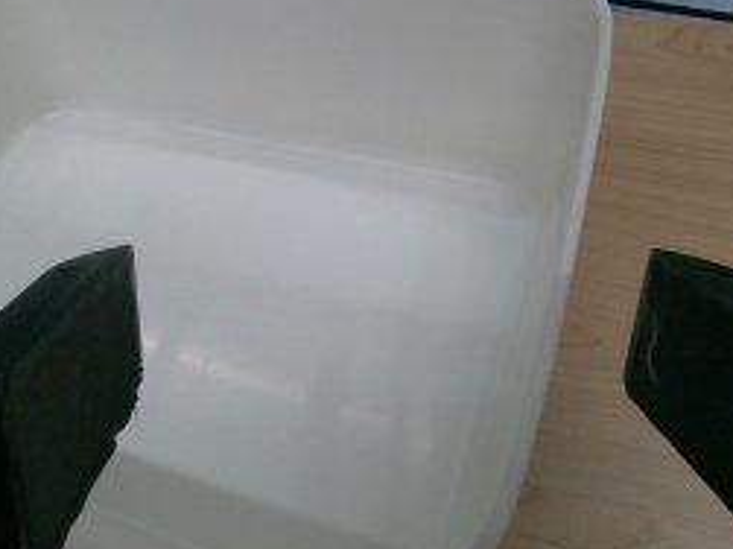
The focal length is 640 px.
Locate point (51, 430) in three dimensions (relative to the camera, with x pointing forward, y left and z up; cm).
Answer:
(6.9, 3.5, -1.7)

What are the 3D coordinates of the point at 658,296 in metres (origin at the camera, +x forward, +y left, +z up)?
(0.093, -0.041, -0.003)

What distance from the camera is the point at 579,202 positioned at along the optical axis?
0.463 feet

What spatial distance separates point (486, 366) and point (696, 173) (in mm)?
126

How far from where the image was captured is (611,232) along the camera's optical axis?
25.2 centimetres

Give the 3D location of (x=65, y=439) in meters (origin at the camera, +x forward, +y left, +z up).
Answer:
(0.072, 0.035, -0.019)

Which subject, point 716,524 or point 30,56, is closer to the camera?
point 716,524

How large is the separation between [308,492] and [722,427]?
14.4cm

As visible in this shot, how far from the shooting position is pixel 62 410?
0.233ft

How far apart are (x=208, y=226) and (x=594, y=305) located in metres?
0.16

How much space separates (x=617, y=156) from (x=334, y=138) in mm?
121

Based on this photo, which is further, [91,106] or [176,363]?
[91,106]

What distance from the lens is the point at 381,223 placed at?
26.1 cm

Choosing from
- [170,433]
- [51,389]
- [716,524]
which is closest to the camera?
[51,389]

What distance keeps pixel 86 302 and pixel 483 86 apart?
193 mm

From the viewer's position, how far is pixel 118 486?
0.21 m

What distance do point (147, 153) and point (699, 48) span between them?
0.27 meters

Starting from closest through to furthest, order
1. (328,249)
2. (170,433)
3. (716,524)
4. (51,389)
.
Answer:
(51,389), (716,524), (170,433), (328,249)

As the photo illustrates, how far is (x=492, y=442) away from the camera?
8.14 inches

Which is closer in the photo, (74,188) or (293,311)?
(293,311)

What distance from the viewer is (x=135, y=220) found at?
0.901ft

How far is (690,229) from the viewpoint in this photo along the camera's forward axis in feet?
0.82

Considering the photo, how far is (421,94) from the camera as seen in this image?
249 mm
